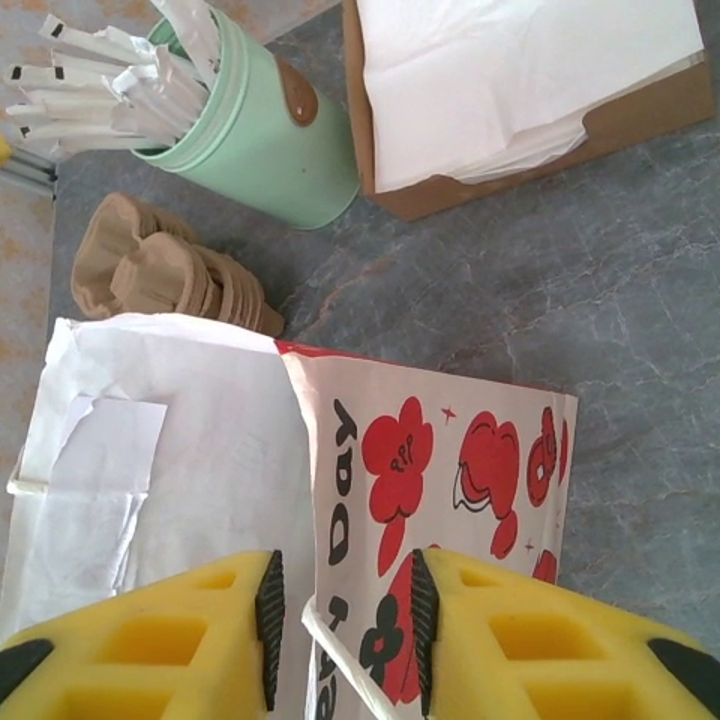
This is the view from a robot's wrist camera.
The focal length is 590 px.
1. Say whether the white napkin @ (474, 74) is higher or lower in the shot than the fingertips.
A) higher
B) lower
A
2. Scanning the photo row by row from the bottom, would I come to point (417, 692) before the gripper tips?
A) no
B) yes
B
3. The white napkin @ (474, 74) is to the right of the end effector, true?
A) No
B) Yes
B
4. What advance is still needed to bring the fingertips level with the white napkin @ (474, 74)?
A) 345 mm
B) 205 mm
A
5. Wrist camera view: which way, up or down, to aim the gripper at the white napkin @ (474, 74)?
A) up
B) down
A
